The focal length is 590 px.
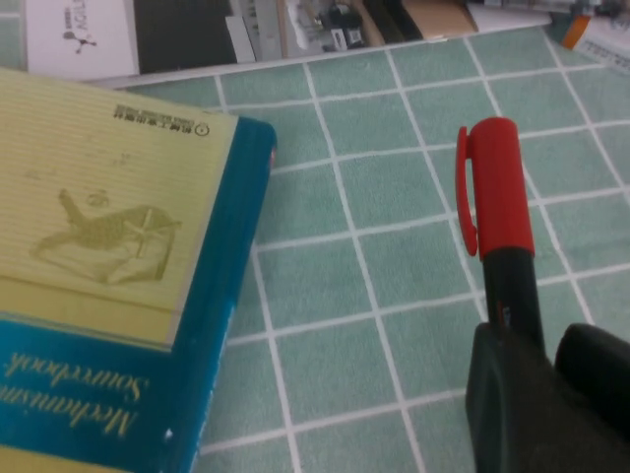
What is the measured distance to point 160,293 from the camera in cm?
23.3

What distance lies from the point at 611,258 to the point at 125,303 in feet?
0.72

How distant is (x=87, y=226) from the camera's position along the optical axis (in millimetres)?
243

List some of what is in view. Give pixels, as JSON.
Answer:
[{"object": "red cap", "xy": [497, 188]}]

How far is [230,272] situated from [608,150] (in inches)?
8.25

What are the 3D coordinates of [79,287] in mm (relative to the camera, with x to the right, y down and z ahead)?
(-88, 16, 231)

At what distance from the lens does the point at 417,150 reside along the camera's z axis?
301 mm

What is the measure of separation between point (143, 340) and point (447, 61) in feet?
0.72

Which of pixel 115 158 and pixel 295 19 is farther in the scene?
pixel 295 19

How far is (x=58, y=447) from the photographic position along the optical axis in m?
0.20

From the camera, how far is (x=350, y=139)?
30.0 cm

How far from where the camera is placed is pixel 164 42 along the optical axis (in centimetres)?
31.5

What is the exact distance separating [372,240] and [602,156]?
5.31 inches

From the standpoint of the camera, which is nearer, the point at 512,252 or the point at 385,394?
the point at 512,252

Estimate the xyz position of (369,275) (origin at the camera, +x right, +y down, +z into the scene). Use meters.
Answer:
(0.027, 0.014, 0.268)

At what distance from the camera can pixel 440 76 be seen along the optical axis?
1.061ft

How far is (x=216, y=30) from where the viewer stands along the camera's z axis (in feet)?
1.05

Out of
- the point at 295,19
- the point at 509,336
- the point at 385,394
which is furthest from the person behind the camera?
the point at 295,19
